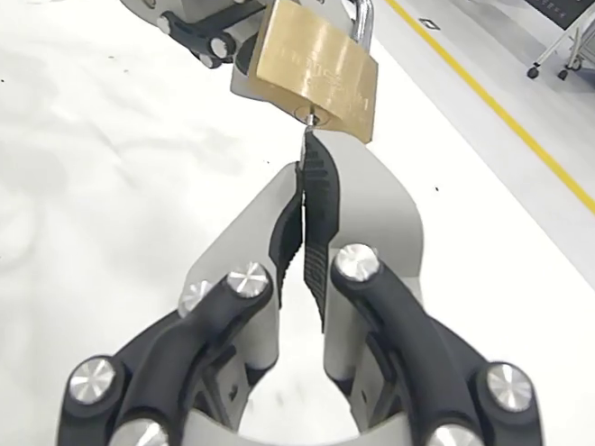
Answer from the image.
**Question:** How wide does the brass padlock at [307, 65] measure? Round it.
**Answer:** 3 centimetres

